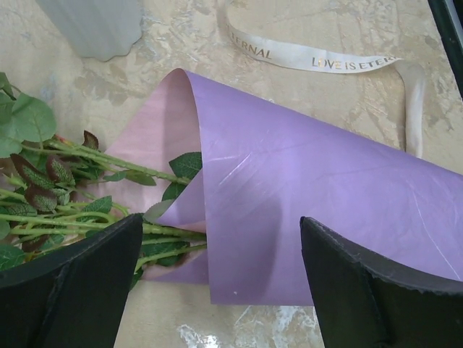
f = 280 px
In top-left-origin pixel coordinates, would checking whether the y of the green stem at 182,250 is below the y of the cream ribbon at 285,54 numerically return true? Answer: no
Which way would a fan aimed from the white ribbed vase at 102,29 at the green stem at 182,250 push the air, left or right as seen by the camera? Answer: right
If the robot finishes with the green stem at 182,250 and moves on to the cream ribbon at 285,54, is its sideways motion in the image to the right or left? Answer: right
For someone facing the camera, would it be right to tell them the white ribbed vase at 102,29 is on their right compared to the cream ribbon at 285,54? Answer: yes
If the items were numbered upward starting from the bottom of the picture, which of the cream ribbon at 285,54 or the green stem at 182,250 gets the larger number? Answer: the cream ribbon
